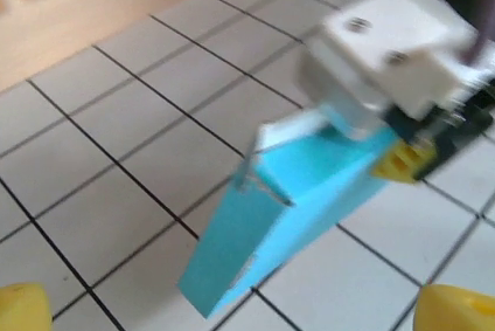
- the paper box at 287,216 L-R distance from jaws (millimeters): right: 27
- camera depth of the paper box at 287,216 (millimeters): 208
